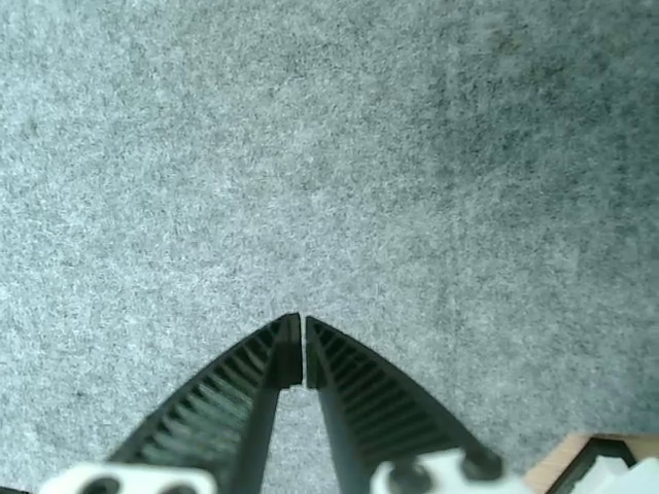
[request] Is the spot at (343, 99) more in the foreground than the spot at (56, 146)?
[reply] Yes.
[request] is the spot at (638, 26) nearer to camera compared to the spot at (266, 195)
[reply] Yes.
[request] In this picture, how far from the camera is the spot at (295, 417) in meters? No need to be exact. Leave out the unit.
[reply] 0.25
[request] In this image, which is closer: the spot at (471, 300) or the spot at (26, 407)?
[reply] spot at (471, 300)
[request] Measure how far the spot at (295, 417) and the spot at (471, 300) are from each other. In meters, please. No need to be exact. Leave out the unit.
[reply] 0.11
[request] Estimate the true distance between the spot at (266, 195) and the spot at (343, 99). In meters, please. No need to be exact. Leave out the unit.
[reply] 0.06
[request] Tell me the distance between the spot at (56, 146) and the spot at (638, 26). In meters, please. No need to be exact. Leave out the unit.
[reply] 0.29
